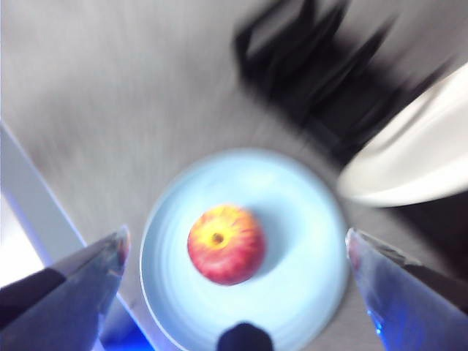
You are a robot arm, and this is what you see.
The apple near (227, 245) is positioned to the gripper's left.
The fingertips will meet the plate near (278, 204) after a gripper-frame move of 4.1 cm right, 8.3 cm down and 20.9 cm forward.
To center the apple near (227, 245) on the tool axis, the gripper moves 1.1 cm left and 8.1 cm down.
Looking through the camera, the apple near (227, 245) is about 27.2 cm away.
